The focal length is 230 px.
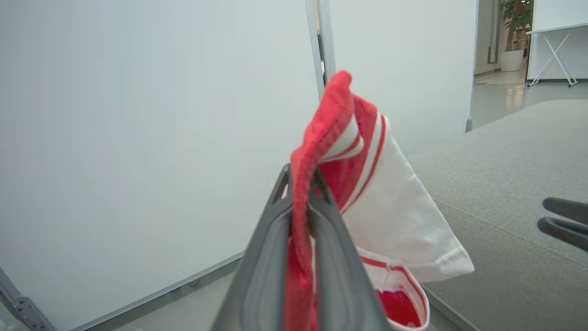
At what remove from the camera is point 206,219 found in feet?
2.310

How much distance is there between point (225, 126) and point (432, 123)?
993 millimetres

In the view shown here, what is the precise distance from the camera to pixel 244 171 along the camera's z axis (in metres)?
0.726

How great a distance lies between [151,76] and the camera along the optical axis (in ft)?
1.817

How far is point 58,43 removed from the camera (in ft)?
1.492

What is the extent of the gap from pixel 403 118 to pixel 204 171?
855 mm

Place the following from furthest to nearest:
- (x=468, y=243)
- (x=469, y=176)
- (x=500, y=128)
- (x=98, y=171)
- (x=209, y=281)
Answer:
(x=209, y=281)
(x=500, y=128)
(x=98, y=171)
(x=469, y=176)
(x=468, y=243)

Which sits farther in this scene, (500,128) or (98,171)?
(500,128)

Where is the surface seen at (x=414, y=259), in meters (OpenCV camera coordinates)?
(0.083, 0.070, 0.155)

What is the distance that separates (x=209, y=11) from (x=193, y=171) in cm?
43.6

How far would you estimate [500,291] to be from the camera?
0.351m

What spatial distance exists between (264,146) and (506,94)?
3444mm

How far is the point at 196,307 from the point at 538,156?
0.989 m

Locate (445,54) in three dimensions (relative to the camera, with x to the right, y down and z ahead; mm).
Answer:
(706, -490, 1028)

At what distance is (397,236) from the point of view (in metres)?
0.149

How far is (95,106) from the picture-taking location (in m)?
0.514

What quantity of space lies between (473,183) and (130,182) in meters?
0.808

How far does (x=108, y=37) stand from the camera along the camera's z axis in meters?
0.495

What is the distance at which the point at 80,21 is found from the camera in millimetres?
463

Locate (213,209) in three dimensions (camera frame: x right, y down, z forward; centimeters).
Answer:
(-25.0, 15.8, 70.7)

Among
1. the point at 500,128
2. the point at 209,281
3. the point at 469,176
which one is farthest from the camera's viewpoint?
the point at 209,281

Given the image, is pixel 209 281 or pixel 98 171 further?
pixel 209 281
